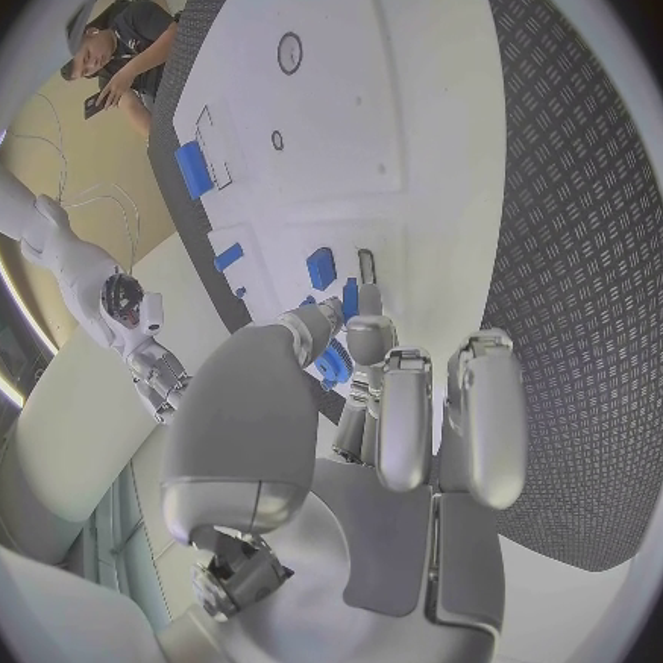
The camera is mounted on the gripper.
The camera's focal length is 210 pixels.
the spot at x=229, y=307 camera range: 471 millimetres
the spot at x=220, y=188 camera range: 173 millimetres
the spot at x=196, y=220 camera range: 335 millimetres
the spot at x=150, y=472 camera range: 937 millimetres
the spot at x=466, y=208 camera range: 80 millimetres
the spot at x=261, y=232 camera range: 204 millimetres
